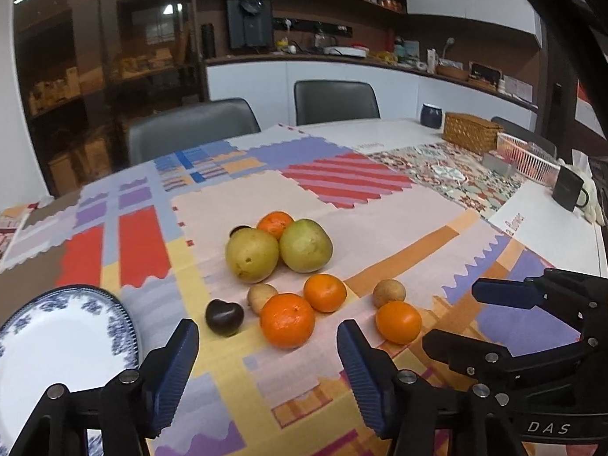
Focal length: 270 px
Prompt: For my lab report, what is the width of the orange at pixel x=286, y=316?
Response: 3.9 cm.

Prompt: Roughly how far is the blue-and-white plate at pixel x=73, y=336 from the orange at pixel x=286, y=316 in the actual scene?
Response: 20.0 cm.

